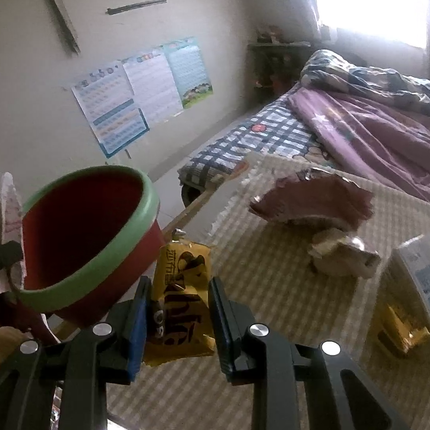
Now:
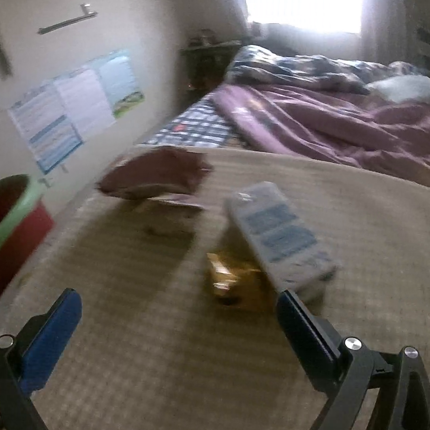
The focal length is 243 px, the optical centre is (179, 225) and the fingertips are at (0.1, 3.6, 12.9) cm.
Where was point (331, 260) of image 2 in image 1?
out of view
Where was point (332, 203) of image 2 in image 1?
out of view
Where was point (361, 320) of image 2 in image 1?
out of view
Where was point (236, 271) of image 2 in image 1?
[414, 329]
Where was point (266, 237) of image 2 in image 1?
out of view
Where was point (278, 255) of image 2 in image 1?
out of view
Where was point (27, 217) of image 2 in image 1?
[148, 230]
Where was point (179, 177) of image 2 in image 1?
[344, 212]
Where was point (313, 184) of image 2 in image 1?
out of view
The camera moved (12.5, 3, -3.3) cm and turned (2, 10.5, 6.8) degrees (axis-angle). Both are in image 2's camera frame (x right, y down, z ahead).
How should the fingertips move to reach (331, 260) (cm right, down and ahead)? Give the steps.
In image 1: out of view, so can't triangulate
Depth by eye ≈ 14.7 cm
Right of the camera ≈ 10.8 cm
Down from the camera ≈ 2.5 cm
Offset = (right, down, depth) - fingertips = (10.8, 2.5, 14.7) - (0.1, 3.6, 12.9) = (10.7, -1.1, 1.8) cm
Would closing now pinch that exact spot? no
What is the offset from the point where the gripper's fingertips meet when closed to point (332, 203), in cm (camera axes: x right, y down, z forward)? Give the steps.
In image 1: out of view, so can't triangulate
Depth by eye ≈ 22.5 cm
Right of the camera ≈ 16.6 cm
Down from the camera ≈ -2.4 cm
Offset = (right, down, depth) - fingertips = (16.6, -2.4, 22.5) - (0.1, 3.6, 12.9) = (16.5, -6.0, 9.6) cm
Would closing now pinch that exact spot? no
